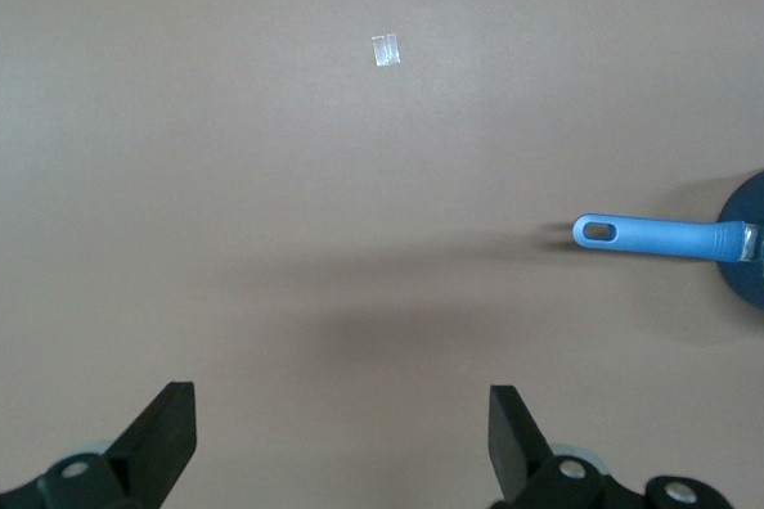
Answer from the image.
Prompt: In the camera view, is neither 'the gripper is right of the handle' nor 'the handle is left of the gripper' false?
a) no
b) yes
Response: a

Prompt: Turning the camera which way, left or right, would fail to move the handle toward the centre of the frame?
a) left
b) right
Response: a

